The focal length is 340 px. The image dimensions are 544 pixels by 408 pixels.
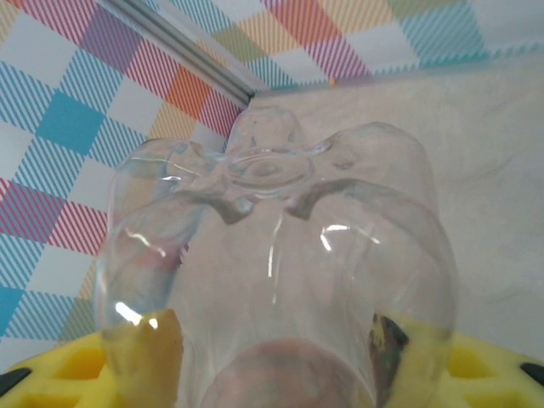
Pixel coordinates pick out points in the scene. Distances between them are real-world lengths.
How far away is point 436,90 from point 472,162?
125 millimetres

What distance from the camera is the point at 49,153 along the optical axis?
57.8 centimetres

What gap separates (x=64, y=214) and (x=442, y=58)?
674mm

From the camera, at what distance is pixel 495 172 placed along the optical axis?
363 millimetres

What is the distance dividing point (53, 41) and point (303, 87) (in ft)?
1.457

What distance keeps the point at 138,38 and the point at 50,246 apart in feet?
1.403

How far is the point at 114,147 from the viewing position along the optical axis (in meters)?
0.647

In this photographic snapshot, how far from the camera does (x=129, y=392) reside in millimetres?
64

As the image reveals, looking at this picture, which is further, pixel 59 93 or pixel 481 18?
pixel 59 93

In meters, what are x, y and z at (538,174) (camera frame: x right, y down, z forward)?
(0.275, -0.031, 0.336)

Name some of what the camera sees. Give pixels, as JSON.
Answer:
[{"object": "bottle", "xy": [272, 256]}]

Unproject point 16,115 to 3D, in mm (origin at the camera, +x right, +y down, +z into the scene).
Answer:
(-411, -147, 540)

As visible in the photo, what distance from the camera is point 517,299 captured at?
1.025ft

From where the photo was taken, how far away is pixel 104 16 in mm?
602

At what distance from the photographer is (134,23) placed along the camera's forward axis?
0.633m

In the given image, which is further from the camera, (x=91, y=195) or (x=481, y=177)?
(x=91, y=195)

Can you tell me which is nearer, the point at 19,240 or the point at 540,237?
the point at 540,237

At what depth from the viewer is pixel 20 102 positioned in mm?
541
